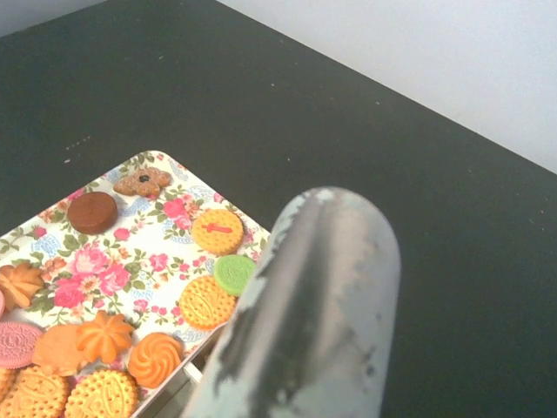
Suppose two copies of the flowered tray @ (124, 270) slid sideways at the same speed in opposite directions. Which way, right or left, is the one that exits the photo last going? Right.
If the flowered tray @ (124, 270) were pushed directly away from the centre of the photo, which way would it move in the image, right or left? Left.
